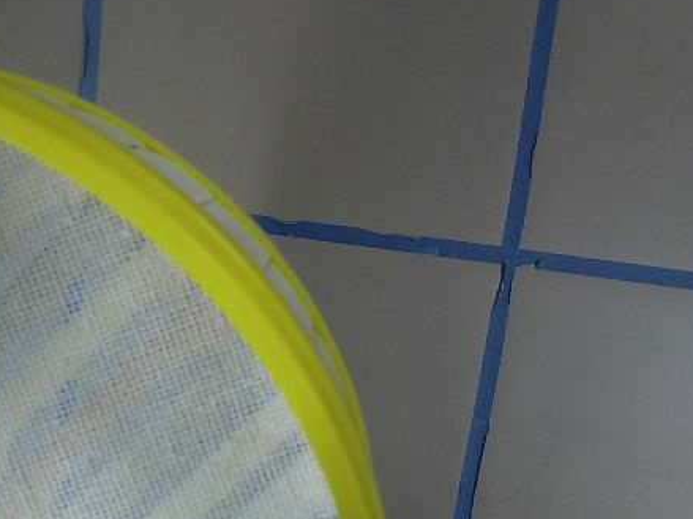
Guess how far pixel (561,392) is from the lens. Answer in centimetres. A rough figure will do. Roughly 42 cm.
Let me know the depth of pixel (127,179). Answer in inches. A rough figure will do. Around 5 in.
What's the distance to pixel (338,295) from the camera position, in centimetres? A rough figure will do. Estimated at 41 cm.
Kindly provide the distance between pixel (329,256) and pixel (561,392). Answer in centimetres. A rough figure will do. Somewhere around 16 cm.
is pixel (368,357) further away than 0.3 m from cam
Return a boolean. true
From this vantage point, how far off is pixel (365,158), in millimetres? About 398 mm.
